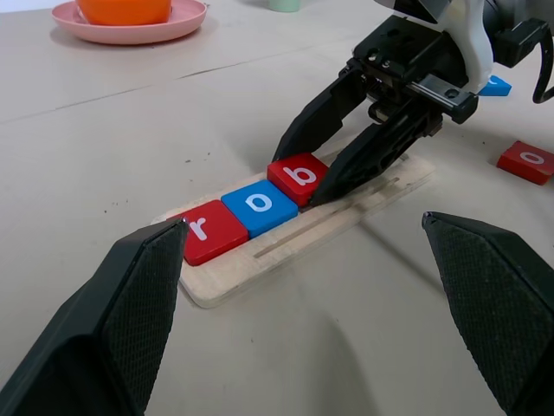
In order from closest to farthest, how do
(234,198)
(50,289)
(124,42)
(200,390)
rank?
(200,390) < (50,289) < (234,198) < (124,42)

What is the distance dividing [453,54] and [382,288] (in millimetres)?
124

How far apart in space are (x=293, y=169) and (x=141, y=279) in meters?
0.134

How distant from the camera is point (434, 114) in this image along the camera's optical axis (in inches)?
7.11

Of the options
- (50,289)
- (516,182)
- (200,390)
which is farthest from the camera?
(516,182)

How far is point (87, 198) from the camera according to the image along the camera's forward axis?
7.48 inches

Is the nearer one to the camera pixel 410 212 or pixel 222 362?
pixel 222 362

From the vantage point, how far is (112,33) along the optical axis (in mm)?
361

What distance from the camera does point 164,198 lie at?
0.194m

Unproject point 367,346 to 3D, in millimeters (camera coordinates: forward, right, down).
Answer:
(133, 35, 55)

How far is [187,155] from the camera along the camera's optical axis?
8.96 inches

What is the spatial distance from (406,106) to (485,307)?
128 millimetres

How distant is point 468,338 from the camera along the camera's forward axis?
0.081 m

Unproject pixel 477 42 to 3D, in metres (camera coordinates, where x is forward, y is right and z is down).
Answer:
(0.164, 0.097, -0.080)

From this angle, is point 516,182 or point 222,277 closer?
point 222,277

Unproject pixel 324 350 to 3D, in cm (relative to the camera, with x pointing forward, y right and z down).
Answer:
(13.1, 1.8, 5.5)

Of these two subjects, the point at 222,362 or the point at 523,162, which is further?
the point at 523,162

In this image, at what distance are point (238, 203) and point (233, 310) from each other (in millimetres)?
58

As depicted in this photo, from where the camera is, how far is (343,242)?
0.175 meters

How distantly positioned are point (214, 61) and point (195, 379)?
32.3 centimetres

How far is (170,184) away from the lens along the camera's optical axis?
0.669ft

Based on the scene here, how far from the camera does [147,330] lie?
0.073m

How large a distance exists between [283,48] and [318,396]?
0.382 meters
